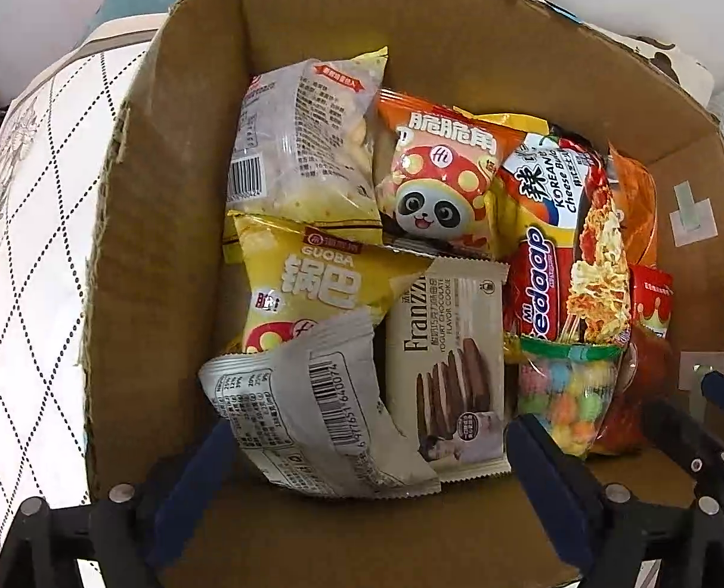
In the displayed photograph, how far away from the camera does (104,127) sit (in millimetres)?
189

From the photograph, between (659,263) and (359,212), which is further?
(659,263)

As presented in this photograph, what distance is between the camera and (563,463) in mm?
80

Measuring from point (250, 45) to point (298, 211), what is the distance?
11.4 cm

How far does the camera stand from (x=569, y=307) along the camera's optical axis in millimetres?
178

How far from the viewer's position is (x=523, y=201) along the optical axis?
0.19 meters

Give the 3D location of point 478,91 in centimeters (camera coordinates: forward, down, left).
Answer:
(20.5, -13.1, -7.4)

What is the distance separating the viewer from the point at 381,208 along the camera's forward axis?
0.18 metres

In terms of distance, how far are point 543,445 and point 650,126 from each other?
264 millimetres

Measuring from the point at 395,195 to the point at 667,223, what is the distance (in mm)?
227

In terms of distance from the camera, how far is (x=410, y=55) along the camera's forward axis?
183 mm

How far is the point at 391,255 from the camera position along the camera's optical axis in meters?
0.15

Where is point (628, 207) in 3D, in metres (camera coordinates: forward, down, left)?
(0.218, -0.067, -0.197)

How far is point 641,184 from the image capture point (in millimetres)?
224

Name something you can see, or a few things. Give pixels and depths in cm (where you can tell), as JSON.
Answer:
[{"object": "yellow packet", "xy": [318, 284], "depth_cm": 14.4}, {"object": "barcode", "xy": [332, 403]}, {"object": "Franzzi cookie pack", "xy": [449, 362], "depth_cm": 16.5}, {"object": "cardboard box", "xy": [163, 266]}, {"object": "panda snack", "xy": [443, 183], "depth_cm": 17.9}]

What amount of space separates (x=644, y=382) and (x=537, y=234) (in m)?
0.13

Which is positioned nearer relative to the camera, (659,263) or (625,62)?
(625,62)
